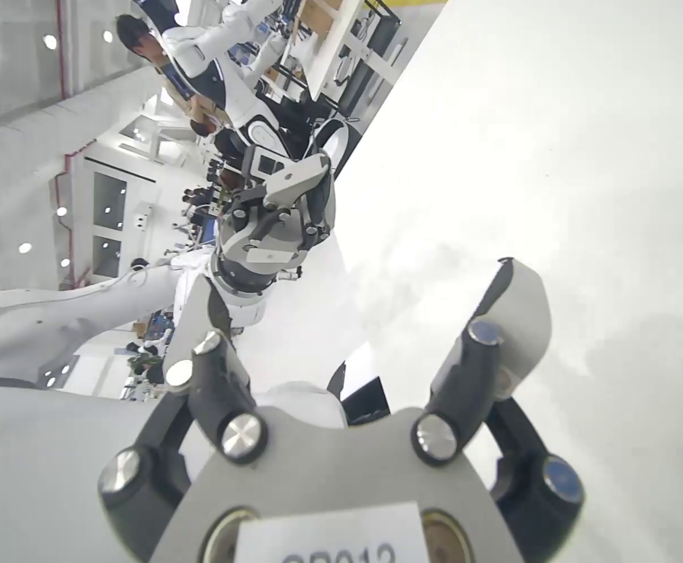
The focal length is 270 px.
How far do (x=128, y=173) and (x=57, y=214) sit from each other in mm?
1295

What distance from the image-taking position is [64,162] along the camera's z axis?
4032 millimetres

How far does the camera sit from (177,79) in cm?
129.0

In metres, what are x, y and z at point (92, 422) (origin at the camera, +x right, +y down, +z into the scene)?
(-0.316, 0.178, 0.338)

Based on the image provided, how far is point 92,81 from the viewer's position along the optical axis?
399.6 centimetres

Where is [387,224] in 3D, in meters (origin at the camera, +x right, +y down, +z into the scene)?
(0.075, -0.089, 0.382)

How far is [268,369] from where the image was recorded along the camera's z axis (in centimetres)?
271.1

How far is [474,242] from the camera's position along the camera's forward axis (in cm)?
25.7

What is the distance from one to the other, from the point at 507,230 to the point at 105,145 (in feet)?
20.898

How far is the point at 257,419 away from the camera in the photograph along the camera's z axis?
0.061 meters

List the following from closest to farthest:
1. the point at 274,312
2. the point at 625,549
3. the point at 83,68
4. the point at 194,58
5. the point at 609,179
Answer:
1. the point at 625,549
2. the point at 609,179
3. the point at 194,58
4. the point at 274,312
5. the point at 83,68

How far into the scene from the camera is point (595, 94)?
0.627 ft

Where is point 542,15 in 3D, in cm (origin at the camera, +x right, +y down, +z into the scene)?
(21.5, -28.4, 24.1)

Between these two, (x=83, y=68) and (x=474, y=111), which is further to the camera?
(x=83, y=68)

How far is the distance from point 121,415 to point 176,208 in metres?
5.773

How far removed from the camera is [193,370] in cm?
7.9

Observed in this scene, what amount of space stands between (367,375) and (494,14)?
0.828 metres

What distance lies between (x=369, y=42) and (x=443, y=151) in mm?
2715

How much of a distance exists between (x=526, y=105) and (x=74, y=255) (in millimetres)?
6861

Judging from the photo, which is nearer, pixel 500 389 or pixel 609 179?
pixel 500 389

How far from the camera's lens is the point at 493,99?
0.890 ft

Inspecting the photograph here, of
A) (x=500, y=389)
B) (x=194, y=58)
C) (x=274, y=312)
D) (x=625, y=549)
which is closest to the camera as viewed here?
(x=500, y=389)

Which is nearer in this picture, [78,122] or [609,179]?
[609,179]
